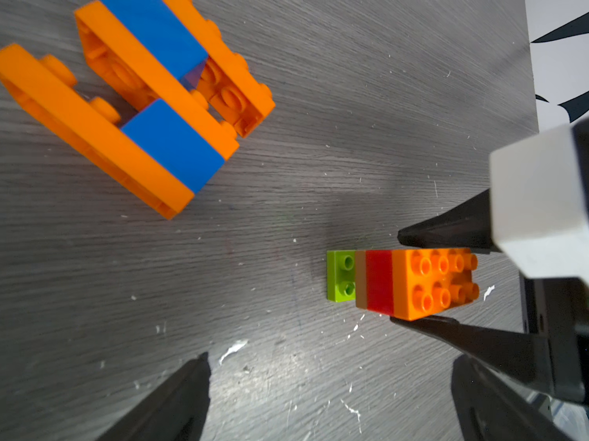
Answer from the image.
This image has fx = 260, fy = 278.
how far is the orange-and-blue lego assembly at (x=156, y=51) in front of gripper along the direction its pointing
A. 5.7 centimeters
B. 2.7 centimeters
A

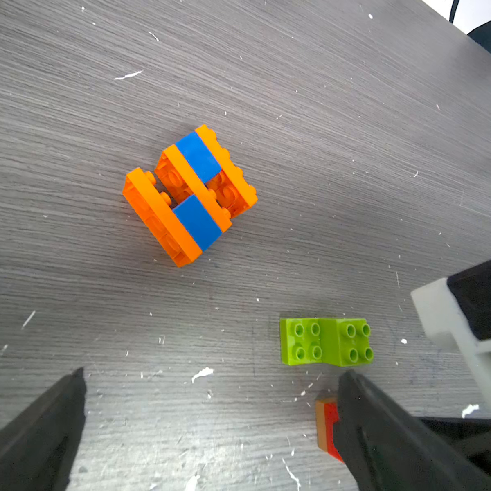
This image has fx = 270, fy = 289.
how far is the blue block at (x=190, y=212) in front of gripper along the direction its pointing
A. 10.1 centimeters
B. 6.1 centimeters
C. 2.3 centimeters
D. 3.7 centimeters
A

